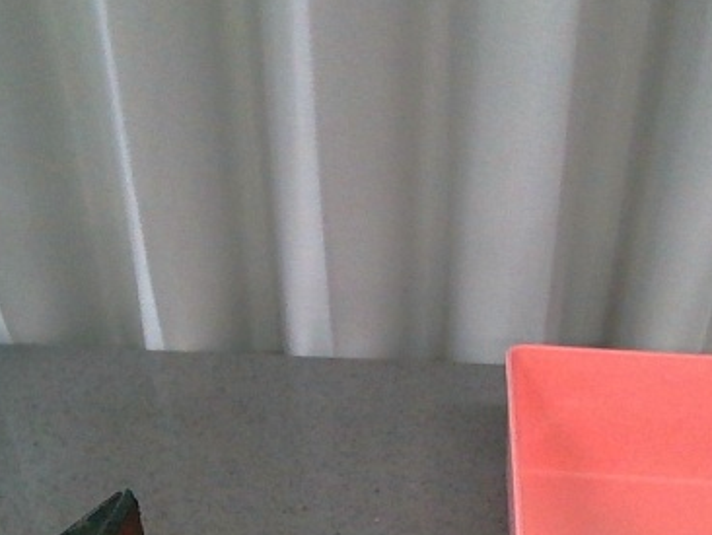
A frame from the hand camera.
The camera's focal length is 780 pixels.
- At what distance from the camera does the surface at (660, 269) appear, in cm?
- The surface at (660, 269) sits about 68.1 cm away.
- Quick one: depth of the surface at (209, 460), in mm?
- Roughly 610 mm.
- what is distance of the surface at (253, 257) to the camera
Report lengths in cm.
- About 77.0 cm from the camera.
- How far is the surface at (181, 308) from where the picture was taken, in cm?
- Maybe 76.1 cm.
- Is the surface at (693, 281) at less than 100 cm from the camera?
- yep
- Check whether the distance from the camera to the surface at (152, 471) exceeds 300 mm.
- yep
